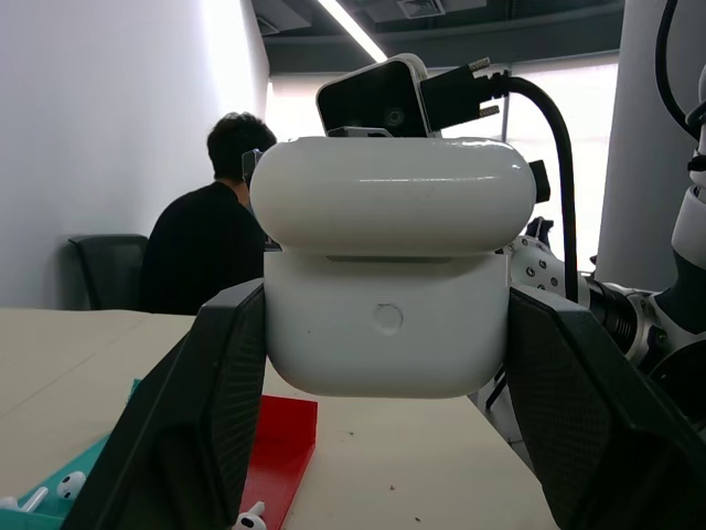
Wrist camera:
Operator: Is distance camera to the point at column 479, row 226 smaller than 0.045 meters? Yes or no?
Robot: no
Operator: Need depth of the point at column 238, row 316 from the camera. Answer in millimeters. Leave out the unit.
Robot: 77
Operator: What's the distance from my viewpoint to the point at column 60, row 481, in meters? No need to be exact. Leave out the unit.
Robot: 0.26
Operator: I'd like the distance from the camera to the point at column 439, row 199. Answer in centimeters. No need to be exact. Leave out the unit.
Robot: 8
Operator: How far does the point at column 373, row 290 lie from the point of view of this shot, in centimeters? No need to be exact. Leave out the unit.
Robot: 9
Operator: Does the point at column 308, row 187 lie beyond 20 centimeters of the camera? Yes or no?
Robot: no
